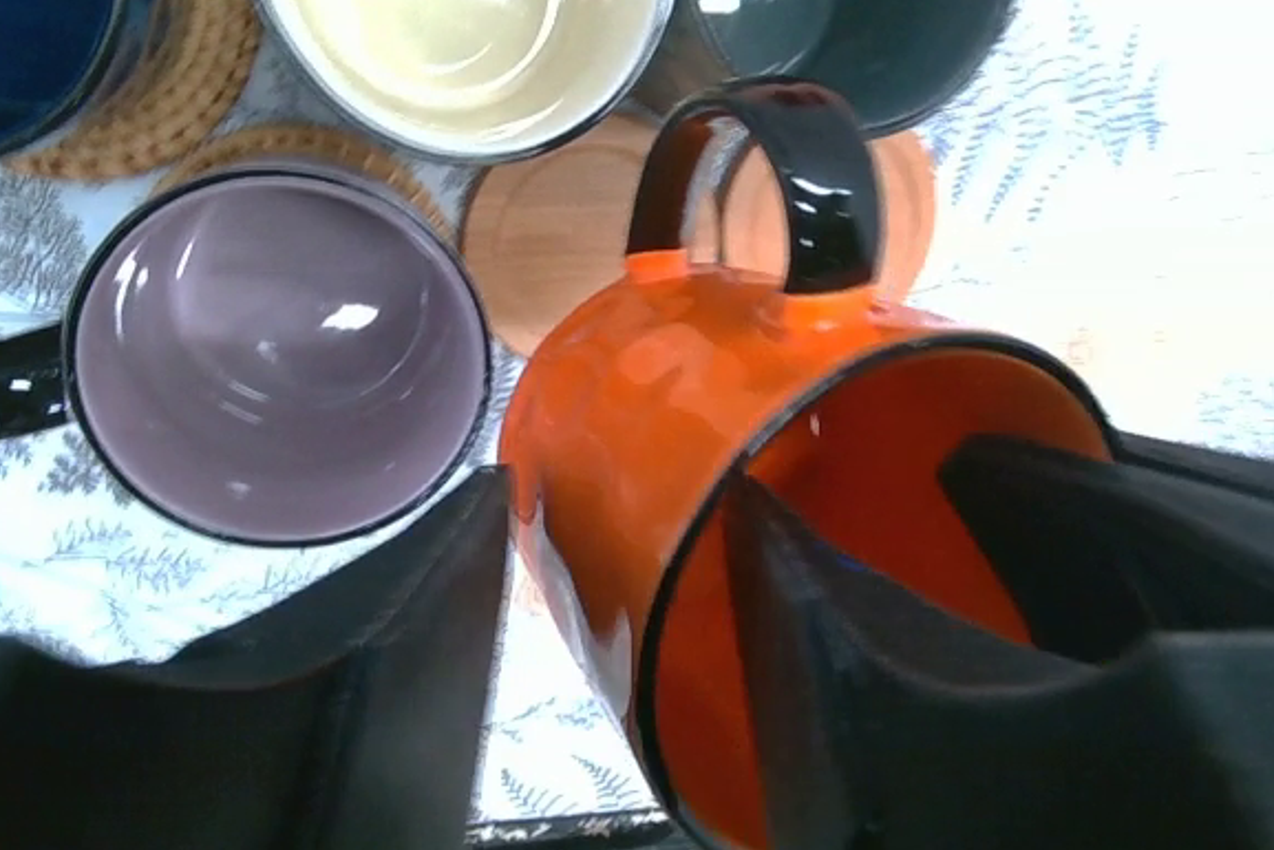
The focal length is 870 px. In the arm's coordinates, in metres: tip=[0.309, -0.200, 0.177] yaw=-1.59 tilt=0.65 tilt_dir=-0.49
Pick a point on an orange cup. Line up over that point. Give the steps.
Orange cup: pixel (694, 372)
Spot straight below the gripper: (469, 303)
Error right in the picture ≈ 0.005 m
Error up in the picture ≈ 0.026 m, after correcting for the viewing angle (in raw pixels, the point is below the landing spot)
Picture right, in the arm's axes = (cos(yaw), sin(yaw)) = (cos(-1.59), sin(-1.59)) = (-0.019, -1.000)
Picture up, in the arm's axes = (-sin(yaw), cos(yaw)) = (1.000, -0.019)
Move = error right × picture right + error up × picture up = 0.005 × (-0.019, -1.000) + 0.026 × (1.000, -0.019) = (0.026, -0.005) m
Goal = tip + move = (0.309, -0.200) + (0.026, -0.005) = (0.335, -0.205) m
Distance to move = √(0.026² + (-0.005)²) = 0.026 m
Lined up before the move (within 0.02 m)? 0.026 ≥ 0.02, so no
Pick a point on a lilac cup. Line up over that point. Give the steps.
Lilac cup: pixel (268, 356)
Spot straight below the gripper: (469, 303)
Error right in the picture ≈ -0.064 m
Error up in the picture ≈ -0.011 m
Picture right, in the arm's axes = (cos(yaw), sin(yaw)) = (cos(-1.59), sin(-1.59)) = (-0.019, -1.000)
Picture up, in the arm's axes = (-sin(yaw), cos(yaw)) = (1.000, -0.019)
Move = error right × picture right + error up × picture up = -0.064 × (-0.019, -1.000) + (-0.011) × (1.000, -0.019) = (-0.010, 0.064) m
Goal = tip + move = (0.309, -0.200) + (-0.010, 0.064) = (0.299, -0.136) m
Distance to move = √((-0.010)² + 0.064²) = 0.065 m
Lined up before the move (within 0.02 m)? 0.065 ≥ 0.02, so no
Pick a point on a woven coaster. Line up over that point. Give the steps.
Woven coaster: pixel (188, 85)
Spot straight below the gripper: (469, 303)
Error right in the picture ≈ -0.077 m
Error up in the picture ≈ 0.070 m
Picture right, in the arm's axes = (cos(yaw), sin(yaw)) = (cos(-1.59), sin(-1.59)) = (-0.019, -1.000)
Picture up, in the arm's axes = (-sin(yaw), cos(yaw)) = (1.000, -0.019)
Move = error right × picture right + error up × picture up = -0.077 × (-0.019, -1.000) + 0.070 × (1.000, -0.019) = (0.071, 0.076) m
Goal = tip + move = (0.309, -0.200) + (0.071, 0.076) = (0.380, -0.124) m
Distance to move = √(0.071² + 0.076²) = 0.104 m
Lined up before the move (within 0.02 m)? 0.104 ≥ 0.02, so no
